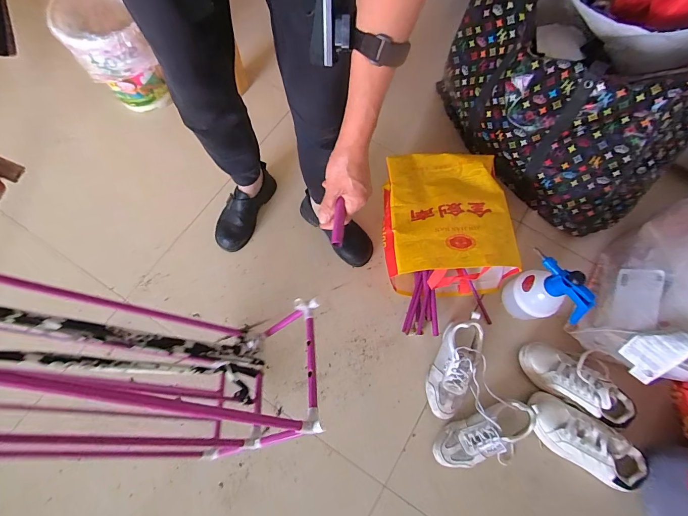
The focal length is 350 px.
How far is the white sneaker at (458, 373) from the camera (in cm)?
88.4
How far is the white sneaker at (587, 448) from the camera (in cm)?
84.0
